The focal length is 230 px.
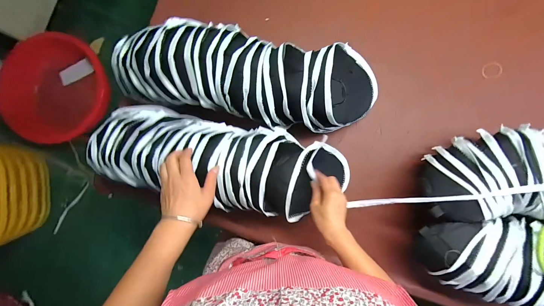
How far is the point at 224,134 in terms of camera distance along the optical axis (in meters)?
0.515

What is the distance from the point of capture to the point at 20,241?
1.211 meters

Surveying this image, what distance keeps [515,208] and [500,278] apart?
14.1 cm

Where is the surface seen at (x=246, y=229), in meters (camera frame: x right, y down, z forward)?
(-0.070, 0.211, 0.642)

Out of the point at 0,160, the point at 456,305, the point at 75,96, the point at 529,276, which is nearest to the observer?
the point at 529,276

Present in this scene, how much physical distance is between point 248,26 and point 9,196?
1323 mm

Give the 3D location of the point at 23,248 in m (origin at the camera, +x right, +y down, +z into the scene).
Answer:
(-1.310, 0.504, 1.226)

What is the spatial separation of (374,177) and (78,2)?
173.3cm

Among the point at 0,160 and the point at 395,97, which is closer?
the point at 395,97

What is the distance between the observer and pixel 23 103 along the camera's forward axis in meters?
1.145

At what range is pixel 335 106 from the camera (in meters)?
0.582

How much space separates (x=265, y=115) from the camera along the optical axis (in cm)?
54.2

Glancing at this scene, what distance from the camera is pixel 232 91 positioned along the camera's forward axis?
51.4 centimetres

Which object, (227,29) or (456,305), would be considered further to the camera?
(456,305)

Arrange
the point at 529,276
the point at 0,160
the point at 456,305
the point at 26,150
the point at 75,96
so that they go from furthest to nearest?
1. the point at 75,96
2. the point at 26,150
3. the point at 0,160
4. the point at 456,305
5. the point at 529,276

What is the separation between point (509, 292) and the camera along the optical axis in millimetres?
460

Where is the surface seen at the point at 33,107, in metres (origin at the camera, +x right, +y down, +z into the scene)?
(-1.205, -0.231, 1.177)

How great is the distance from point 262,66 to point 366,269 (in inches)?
17.61

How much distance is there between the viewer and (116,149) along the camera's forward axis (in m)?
0.500

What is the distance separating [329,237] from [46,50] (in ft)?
5.006

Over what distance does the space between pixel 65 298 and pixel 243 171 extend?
1743 mm

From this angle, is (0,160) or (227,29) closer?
(227,29)

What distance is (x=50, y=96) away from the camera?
1210mm
